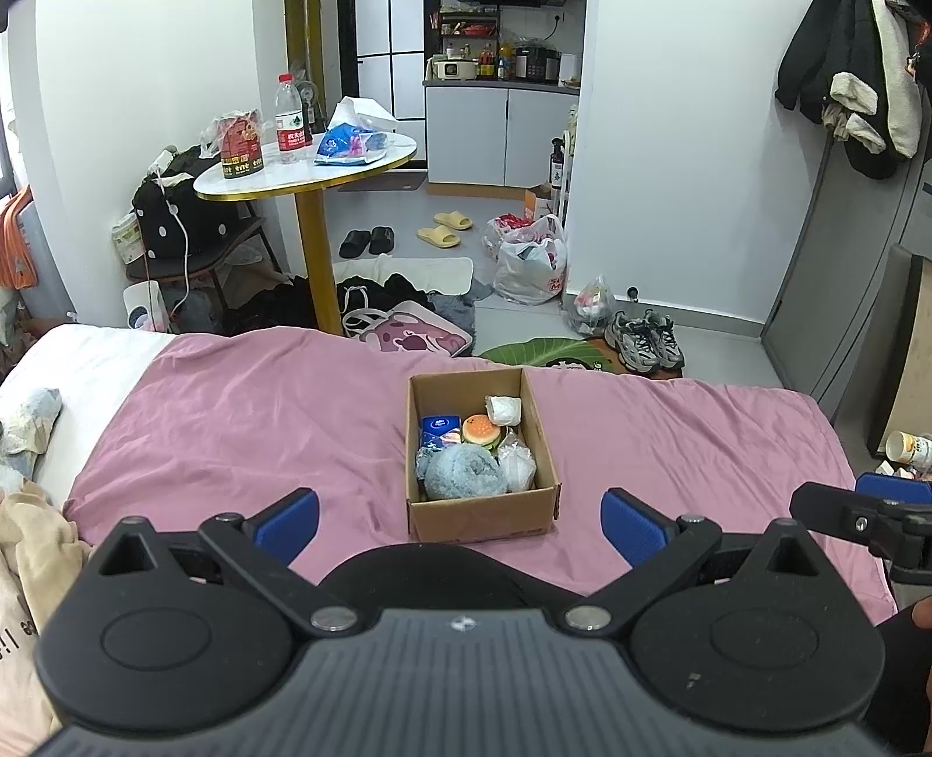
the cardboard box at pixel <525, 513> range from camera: 16.4 in.
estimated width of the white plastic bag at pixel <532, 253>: 9.4 in.
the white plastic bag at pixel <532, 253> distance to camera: 55.6 in.
